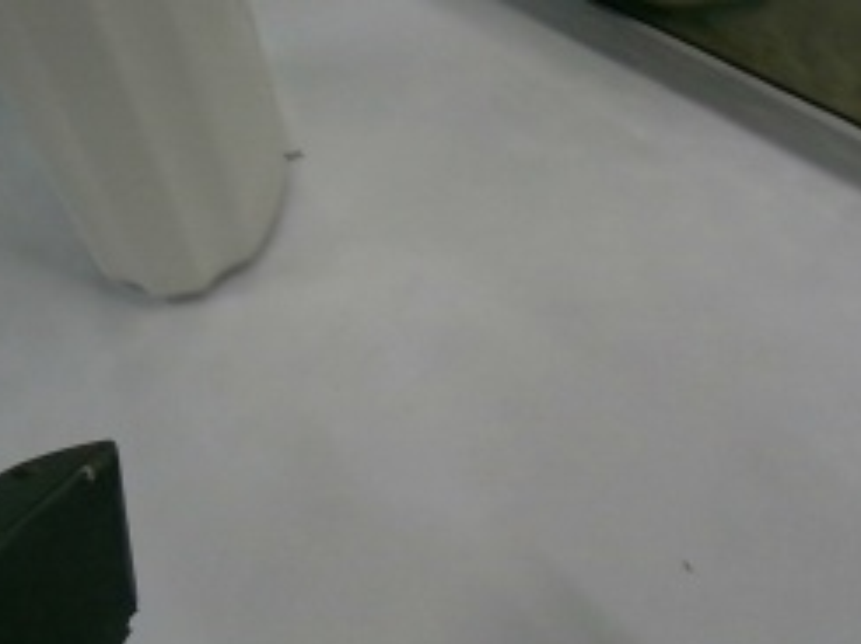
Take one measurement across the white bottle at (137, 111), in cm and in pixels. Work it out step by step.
Actual size ~ 5.6 cm
Opposite edges: (51, 161), (258, 43)
Apparent size = sqrt((258 - 51)**2 + (161 - 43)**2) = 238 px
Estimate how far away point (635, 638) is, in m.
0.14
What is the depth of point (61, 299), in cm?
19.7
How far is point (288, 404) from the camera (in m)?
0.17
